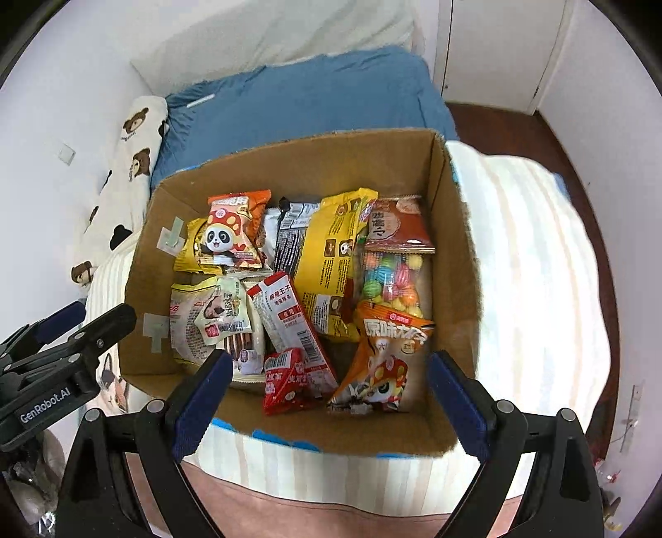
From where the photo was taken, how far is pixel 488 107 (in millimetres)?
1243

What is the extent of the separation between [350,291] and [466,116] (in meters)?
1.706

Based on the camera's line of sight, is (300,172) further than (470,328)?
Yes

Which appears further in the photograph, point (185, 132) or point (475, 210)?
point (185, 132)

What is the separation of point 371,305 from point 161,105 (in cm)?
158.0

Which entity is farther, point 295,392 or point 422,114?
point 422,114

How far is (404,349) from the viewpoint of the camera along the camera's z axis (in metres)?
0.220

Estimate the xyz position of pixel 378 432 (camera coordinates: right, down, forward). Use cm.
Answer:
(3.8, 12.0, 17.2)

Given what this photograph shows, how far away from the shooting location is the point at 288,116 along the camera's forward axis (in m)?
0.944

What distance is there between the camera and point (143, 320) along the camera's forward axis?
0.834 feet

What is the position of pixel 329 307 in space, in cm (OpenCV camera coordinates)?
(-0.1, 2.6, 23.8)

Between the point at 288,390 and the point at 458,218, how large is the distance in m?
0.208

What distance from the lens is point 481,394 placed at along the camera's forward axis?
74 millimetres

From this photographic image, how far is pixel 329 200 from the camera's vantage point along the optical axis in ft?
0.945

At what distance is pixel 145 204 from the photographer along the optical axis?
883mm

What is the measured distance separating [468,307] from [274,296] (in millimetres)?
175

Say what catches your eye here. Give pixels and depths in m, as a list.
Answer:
- large yellow bag [327, 257]: 0.252 m
- red-and-white packet [290, 327]: 0.244 m
- orange-and-red panda packet [230, 232]: 0.257 m
- brown cardboard box [455, 257]: 0.184 m

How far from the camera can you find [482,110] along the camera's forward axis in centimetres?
124.2
